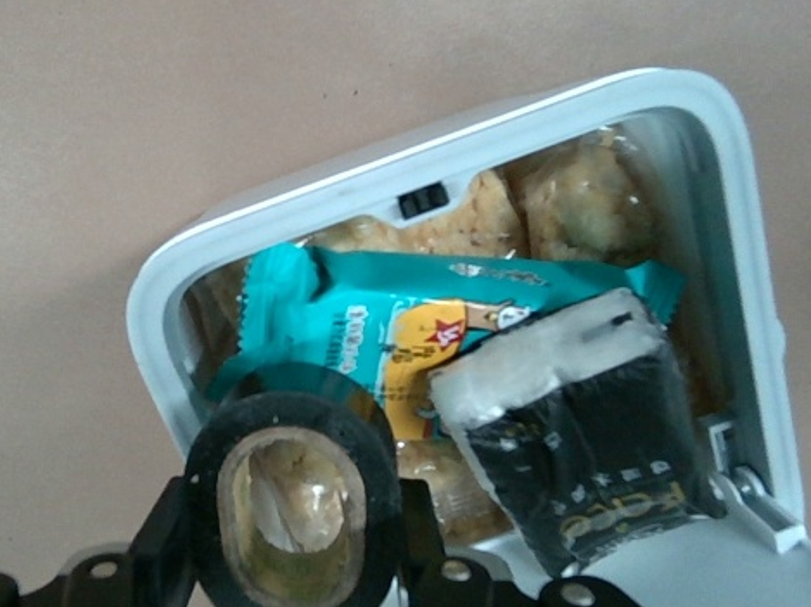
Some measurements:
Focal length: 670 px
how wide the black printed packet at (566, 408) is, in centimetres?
4.8
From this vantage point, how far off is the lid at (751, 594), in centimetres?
17.4
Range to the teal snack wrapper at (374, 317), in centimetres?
15.8
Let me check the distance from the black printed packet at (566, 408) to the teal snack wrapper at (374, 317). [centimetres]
4.7
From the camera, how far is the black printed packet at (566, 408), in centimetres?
14.4
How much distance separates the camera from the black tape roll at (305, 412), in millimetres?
135
